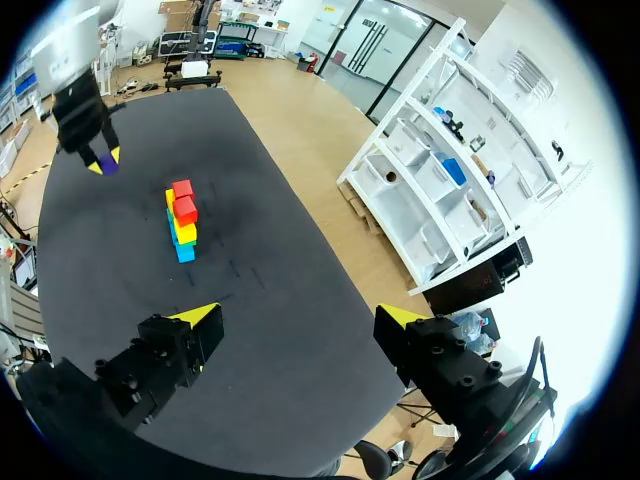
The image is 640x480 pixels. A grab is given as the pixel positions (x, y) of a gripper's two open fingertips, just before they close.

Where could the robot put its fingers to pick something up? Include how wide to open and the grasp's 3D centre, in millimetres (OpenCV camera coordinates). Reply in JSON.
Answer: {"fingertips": [[162, 218], [206, 208]], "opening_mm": 75, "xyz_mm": [-188, -31, 288]}

